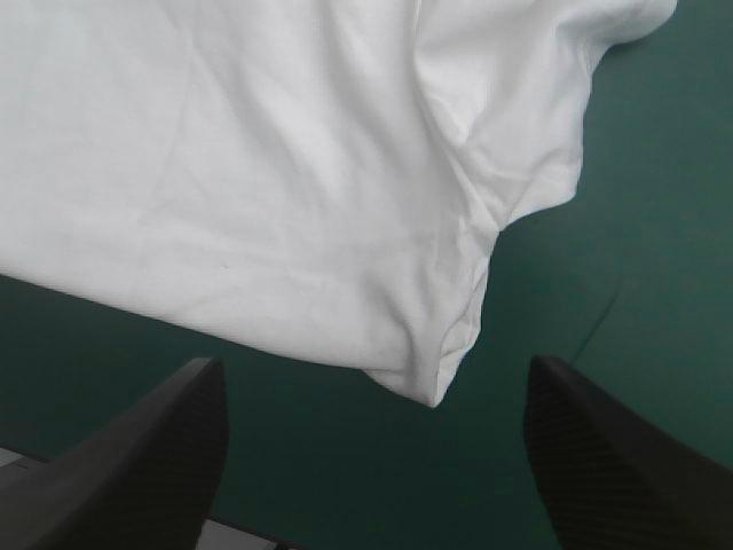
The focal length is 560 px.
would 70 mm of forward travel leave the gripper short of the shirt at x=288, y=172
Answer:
Yep
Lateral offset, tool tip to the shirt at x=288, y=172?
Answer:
34 mm to the left, roughly.
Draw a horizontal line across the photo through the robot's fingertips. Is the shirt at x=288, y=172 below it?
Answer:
Nope.
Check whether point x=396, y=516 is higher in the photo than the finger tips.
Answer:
Nope.
